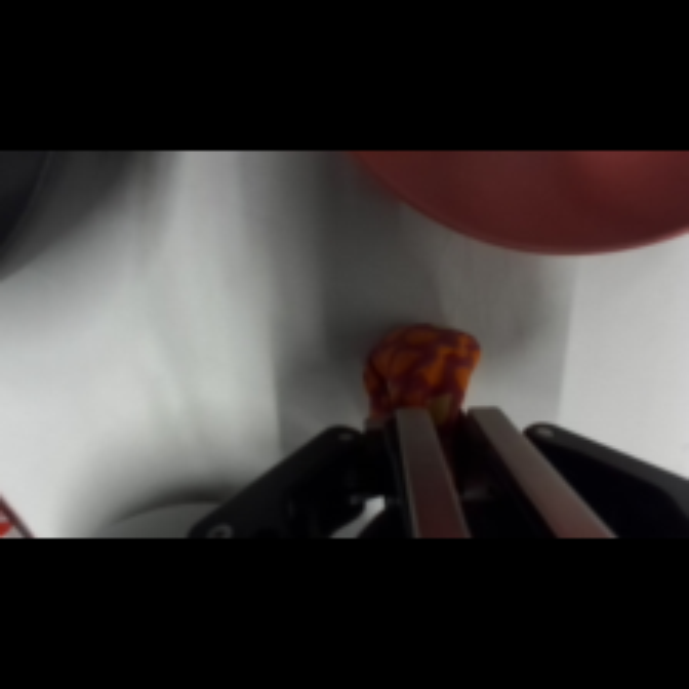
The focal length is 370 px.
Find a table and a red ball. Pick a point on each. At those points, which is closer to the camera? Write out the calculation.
Table: pixel (232, 355), depth ≈ 16.9 cm
Red ball: pixel (419, 370), depth ≈ 13.1 cm
Comparison: 13.1 < 16.9
Closer: red ball
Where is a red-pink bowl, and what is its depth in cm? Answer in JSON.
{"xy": [539, 192], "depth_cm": 13.3}
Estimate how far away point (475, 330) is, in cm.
16.8
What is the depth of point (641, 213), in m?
0.112
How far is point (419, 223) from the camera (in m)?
0.155
